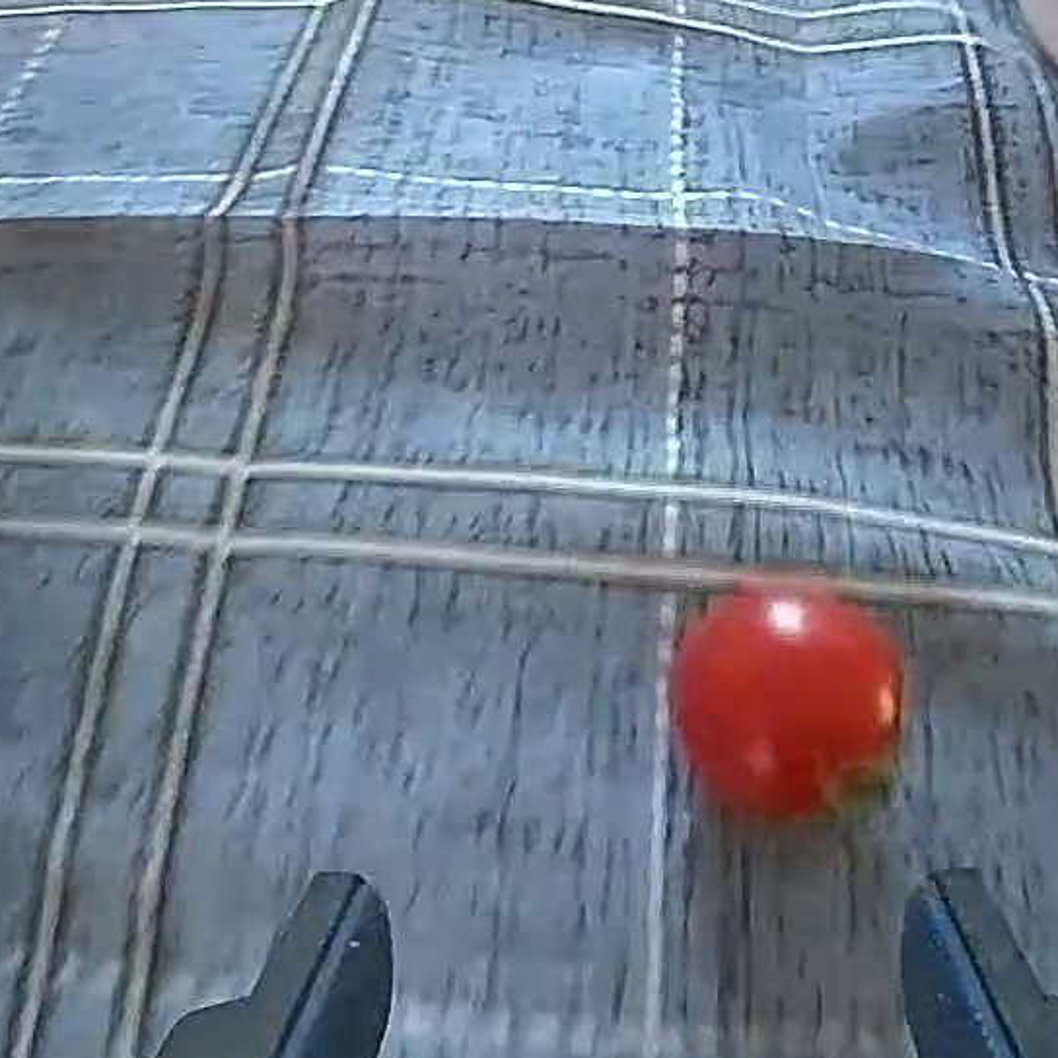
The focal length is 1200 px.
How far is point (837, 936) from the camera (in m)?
0.164
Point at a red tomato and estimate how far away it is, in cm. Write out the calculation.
Location: (786, 693)
Edges: (786, 584), (786, 823)
Apparent size = 823 - 584 = 239 px
Actual size ≈ 3.2 cm
Distance from the camera = focal length · actual size / apparent size = 1200 · 3.2 / 239 = 16.1 cm
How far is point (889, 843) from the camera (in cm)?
17.1
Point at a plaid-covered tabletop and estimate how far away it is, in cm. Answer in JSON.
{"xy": [510, 133], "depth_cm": 23.2}
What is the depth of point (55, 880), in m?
0.156
